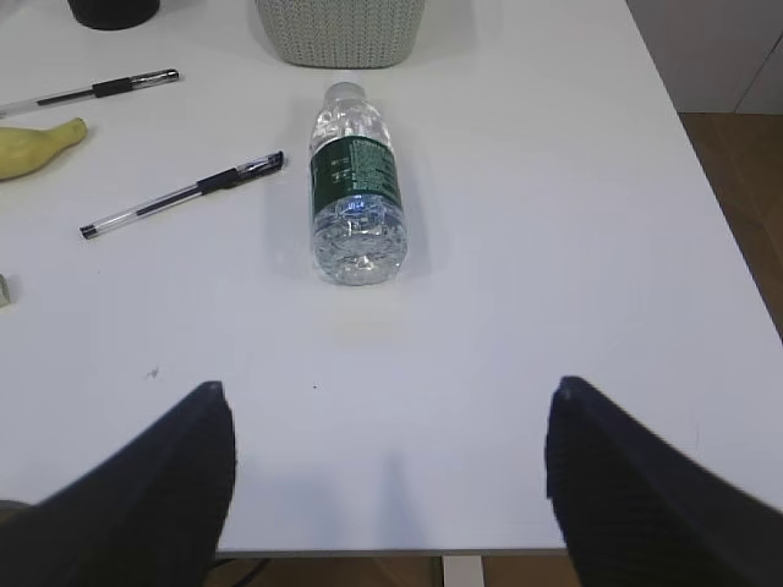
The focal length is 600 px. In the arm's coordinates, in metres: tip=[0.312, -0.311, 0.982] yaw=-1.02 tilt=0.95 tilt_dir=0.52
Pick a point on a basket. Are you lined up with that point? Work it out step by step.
Basket: pixel (316, 33)
Going straight down, the gripper lands at: (362, 528)
Error right in the picture ≈ -0.040 m
Error up in the picture ≈ 0.378 m
Picture right, in the arm's axes = (cos(yaw), sin(yaw)) = (cos(-1.02), sin(-1.02)) = (0.523, -0.852)
Picture up, in the arm's axes = (-sin(yaw), cos(yaw)) = (0.852, 0.523)
Move = error right × picture right + error up × picture up = -0.040 × (0.523, -0.852) + 0.378 × (0.852, 0.523) = (0.301, 0.232) m
Goal = tip + move = (0.312, -0.311) + (0.301, 0.232) = (0.613, -0.079) m
Length of the move = √(0.301² + 0.232²) = 0.380 m
Lined up (within 0.02 m)? 0.380 ≥ 0.02, so no
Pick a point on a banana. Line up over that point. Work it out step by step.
Banana: pixel (28, 149)
Going straight down, the gripper lands at: (362, 528)
Error right in the picture ≈ -0.236 m
Error up in the picture ≈ 0.253 m
Picture right, in the arm's axes = (cos(yaw), sin(yaw)) = (cos(-1.02), sin(-1.02)) = (0.523, -0.852)
Picture up, in the arm's axes = (-sin(yaw), cos(yaw)) = (0.852, 0.523)
Move = error right × picture right + error up × picture up = -0.236 × (0.523, -0.852) + 0.253 × (0.852, 0.523) = (0.092, 0.333) m
Goal = tip + move = (0.312, -0.311) + (0.092, 0.333) = (0.404, 0.022) m
Length of the move = √(0.092² + 0.333²) = 0.345 m
Already lined up (within 0.02 m)? 0.345 ≥ 0.02, so no
